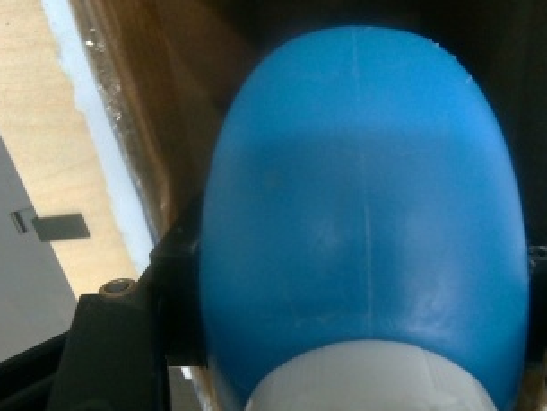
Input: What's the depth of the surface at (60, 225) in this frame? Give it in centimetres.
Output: 32.1
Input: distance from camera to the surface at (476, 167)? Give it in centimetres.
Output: 6.3
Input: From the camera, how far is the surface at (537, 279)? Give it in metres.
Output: 0.070
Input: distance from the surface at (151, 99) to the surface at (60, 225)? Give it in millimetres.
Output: 274
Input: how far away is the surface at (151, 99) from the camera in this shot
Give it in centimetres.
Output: 9.0
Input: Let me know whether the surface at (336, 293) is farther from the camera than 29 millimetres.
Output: yes
